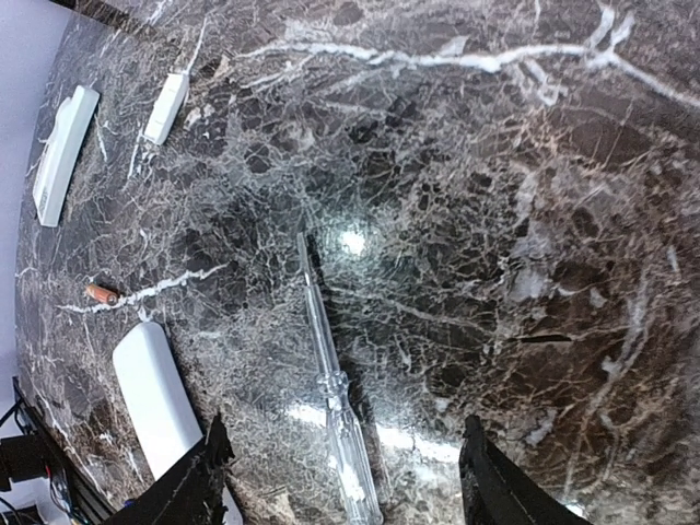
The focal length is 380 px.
Comparing point [266, 137] with point [551, 58], the object at greater depth is point [266, 137].
Comparing point [605, 378] with point [151, 105], the object at greater depth is point [151, 105].
Comparing point [618, 149] with point [230, 193], the object at greater depth is point [230, 193].
In the real scene, point [551, 58] and point [266, 137] are separated by 13.2 centimeters, point to point.
The distance from the camera to point [115, 43] is 29.6 centimeters.
The distance from point [151, 105] to point [230, 193] is 12.6 centimeters.
